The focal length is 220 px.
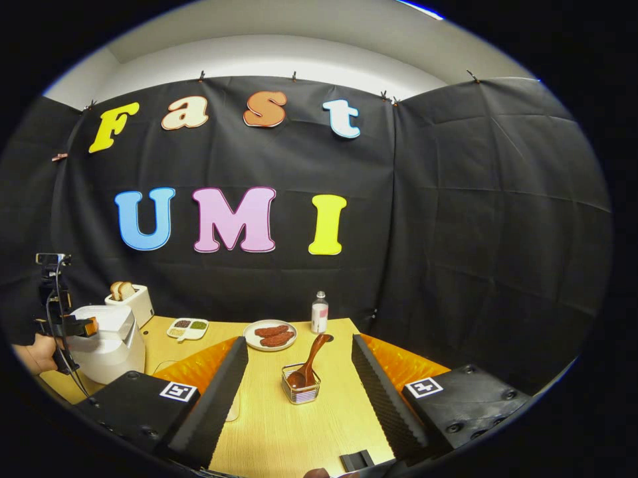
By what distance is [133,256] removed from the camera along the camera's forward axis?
69.2 centimetres

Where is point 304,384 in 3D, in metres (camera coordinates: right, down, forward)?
(-0.023, 0.375, 0.375)

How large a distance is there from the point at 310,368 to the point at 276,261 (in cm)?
55.9

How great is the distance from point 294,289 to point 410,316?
0.578m

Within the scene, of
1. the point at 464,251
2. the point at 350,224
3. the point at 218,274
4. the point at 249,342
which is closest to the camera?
the point at 249,342

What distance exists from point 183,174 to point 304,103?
69.3cm

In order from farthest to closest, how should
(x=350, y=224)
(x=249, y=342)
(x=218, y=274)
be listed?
(x=350, y=224), (x=218, y=274), (x=249, y=342)

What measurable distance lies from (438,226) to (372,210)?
0.332 metres

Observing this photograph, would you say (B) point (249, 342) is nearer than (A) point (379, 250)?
Yes

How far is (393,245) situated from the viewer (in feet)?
3.359

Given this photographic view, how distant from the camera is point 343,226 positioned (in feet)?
3.150

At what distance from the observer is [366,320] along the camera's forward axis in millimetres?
1063

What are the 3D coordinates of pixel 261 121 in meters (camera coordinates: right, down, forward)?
(-0.243, -0.611, 0.801)

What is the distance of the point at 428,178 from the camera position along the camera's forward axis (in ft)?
2.830

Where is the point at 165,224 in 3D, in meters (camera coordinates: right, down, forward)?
(-0.654, -0.078, 0.737)

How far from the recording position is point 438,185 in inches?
32.45

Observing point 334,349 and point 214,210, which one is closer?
point 334,349

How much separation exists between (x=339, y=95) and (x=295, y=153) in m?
0.505

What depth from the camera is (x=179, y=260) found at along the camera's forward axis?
776 mm

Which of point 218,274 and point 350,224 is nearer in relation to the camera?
point 218,274

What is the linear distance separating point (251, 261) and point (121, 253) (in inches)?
25.62

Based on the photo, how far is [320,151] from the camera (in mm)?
896

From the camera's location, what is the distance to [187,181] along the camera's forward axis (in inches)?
29.39
